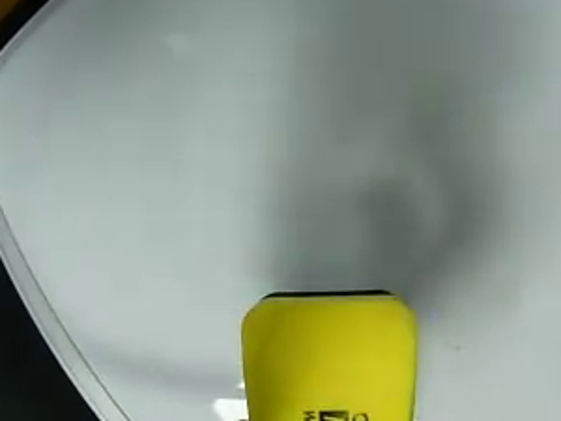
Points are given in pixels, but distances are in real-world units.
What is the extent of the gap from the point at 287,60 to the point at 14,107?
0.561ft

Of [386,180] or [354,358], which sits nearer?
[354,358]

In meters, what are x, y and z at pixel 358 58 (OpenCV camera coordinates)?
(0.035, -0.073, 0.176)

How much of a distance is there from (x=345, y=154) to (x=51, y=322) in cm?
17.9

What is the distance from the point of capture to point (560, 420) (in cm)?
15.0

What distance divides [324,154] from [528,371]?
0.482 feet

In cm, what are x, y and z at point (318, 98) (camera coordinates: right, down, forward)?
(1.7, -5.2, 17.7)

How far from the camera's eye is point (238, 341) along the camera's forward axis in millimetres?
174

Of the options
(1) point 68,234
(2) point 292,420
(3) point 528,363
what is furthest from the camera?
(1) point 68,234

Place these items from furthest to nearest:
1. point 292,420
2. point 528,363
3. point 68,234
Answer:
point 68,234, point 528,363, point 292,420

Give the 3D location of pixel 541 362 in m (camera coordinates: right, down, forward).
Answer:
(0.130, 0.074, 0.155)

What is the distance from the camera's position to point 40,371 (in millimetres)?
187

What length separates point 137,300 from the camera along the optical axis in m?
0.181

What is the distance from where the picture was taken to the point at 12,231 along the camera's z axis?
0.195m

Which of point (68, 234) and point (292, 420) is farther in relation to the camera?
point (68, 234)

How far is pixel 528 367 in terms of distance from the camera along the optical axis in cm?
15.6

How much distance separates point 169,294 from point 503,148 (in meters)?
0.174

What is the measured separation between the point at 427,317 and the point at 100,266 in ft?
0.529

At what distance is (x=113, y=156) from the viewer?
0.188 m

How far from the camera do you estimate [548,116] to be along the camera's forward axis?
16.2 cm

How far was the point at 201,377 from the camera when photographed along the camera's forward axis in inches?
6.89

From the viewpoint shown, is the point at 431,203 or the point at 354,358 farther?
the point at 431,203

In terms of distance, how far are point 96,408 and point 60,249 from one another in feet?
0.289
